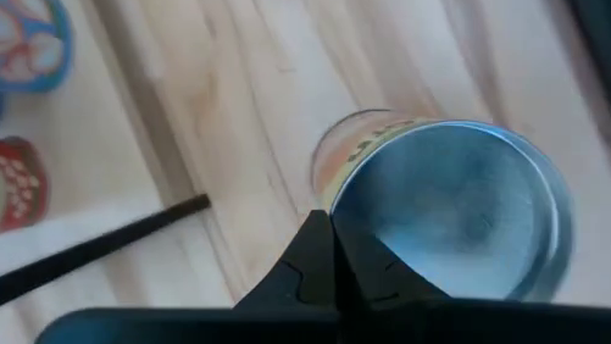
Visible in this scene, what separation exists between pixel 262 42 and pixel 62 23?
12.2cm

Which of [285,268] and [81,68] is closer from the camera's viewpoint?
[285,268]

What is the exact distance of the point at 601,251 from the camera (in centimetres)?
20.4

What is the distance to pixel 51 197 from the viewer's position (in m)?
0.268

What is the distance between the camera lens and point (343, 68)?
0.755 feet

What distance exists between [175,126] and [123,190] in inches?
2.28

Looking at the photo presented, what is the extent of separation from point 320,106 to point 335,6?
0.189 ft

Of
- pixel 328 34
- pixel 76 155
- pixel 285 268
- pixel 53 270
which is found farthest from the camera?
pixel 76 155

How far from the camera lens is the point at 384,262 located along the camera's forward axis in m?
0.076

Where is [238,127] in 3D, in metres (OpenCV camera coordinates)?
(-0.045, -0.029, 0.260)

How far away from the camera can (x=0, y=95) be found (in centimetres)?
25.4

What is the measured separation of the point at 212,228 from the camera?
11.03 inches

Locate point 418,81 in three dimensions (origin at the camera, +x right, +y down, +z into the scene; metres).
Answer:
(0.061, -0.050, 0.218)

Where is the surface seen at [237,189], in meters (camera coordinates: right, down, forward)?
(-0.047, 0.012, 0.268)

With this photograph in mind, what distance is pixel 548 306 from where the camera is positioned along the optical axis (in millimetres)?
40

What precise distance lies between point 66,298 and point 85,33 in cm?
24.2

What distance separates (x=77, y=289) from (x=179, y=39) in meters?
0.238

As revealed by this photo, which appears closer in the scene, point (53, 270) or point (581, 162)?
point (53, 270)

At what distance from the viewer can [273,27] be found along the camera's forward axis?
0.786 ft

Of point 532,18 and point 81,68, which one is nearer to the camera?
point 532,18

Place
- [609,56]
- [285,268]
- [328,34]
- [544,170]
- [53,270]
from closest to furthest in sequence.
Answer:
[285,268] → [544,170] → [53,270] → [609,56] → [328,34]

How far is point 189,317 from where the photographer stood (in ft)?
0.115

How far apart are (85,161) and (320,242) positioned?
228mm
